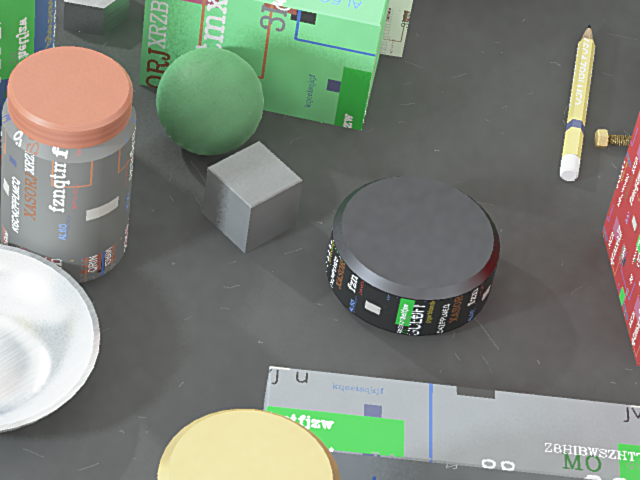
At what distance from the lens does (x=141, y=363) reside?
1008 millimetres

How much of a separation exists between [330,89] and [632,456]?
281mm

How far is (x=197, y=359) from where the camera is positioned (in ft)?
3.328

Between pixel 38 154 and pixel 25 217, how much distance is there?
0.045 m

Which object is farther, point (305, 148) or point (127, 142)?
point (305, 148)

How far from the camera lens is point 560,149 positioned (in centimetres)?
114.8

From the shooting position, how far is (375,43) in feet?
3.586

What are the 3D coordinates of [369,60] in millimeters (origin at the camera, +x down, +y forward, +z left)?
(-95, 1102, -26)

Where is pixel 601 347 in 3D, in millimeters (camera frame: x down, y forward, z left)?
(54, 1051, -142)

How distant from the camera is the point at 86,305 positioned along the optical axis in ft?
3.264

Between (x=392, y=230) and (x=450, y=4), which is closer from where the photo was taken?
(x=392, y=230)

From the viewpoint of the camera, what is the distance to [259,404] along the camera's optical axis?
100.0 centimetres

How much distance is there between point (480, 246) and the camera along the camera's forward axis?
3.414ft

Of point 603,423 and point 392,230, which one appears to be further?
point 392,230

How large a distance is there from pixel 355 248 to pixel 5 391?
0.185 meters

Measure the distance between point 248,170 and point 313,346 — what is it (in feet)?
0.323

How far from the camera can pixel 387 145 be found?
1.134m
